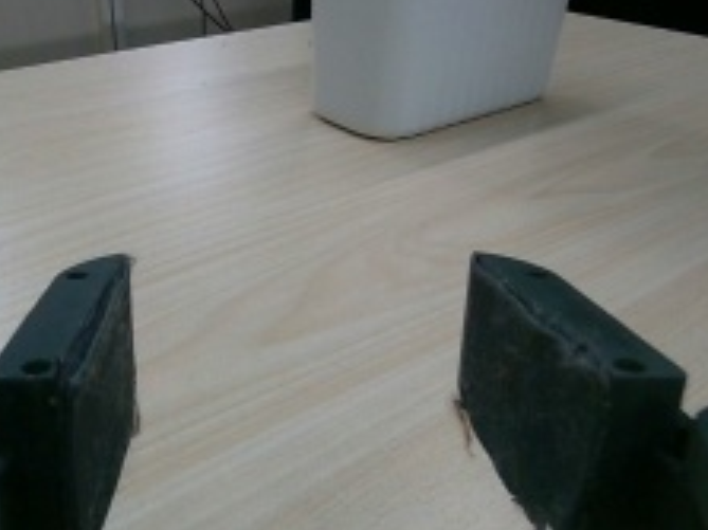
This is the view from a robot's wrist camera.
Would you say the surface at [617, 166] sits under 20 centimeters away from the camera? Write 1 for yes and 0 for no.

0

What's the range from the camera to the surface at [169, 284]?

Approx. 23 centimeters.

From the camera, how far is the surface at [163, 33]?

Approx. 162 centimeters.

Length of the straight line joining the surface at [169, 284] and the surface at [163, 33]?

Approx. 155 centimeters.

How far off is the surface at [595, 134] from whoever took this picture?

Approx. 38 centimeters.

In terms of distance to the camera, which is greater: the surface at [617, 245] or the surface at [690, 518]?

The surface at [617, 245].

What's the depth to the surface at [74, 17]?

Approx. 147 centimeters.

